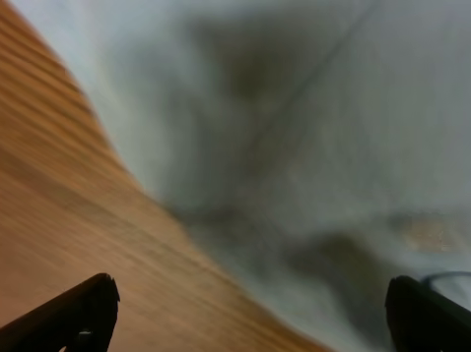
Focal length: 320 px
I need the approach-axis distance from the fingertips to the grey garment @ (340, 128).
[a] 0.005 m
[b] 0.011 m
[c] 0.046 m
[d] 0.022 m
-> [c]
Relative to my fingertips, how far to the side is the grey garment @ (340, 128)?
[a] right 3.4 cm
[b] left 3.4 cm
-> [a]
